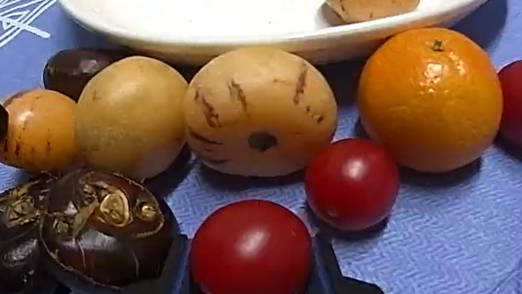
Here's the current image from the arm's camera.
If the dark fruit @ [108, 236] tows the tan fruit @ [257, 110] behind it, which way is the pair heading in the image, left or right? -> Left
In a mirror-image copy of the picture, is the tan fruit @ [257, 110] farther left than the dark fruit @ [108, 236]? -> Yes
